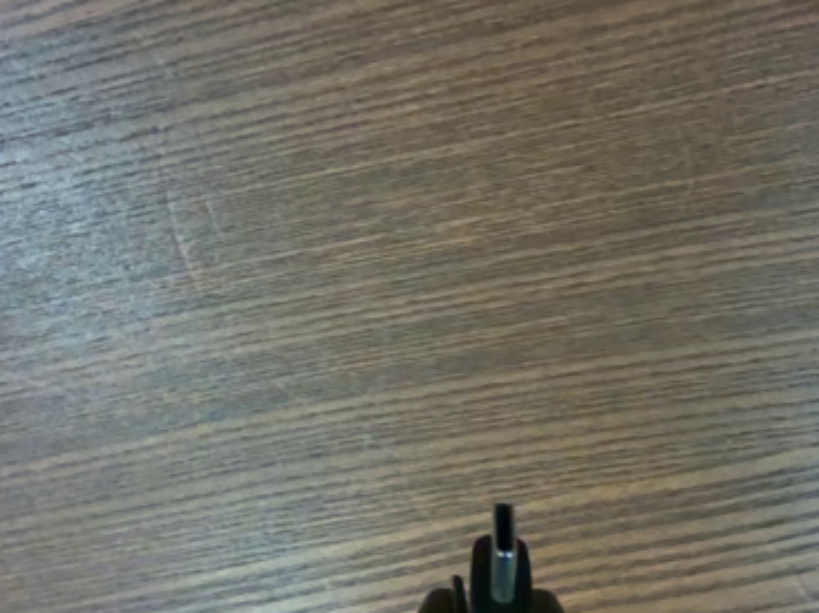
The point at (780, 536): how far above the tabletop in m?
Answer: 0.000m
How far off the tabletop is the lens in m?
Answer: 0.147m
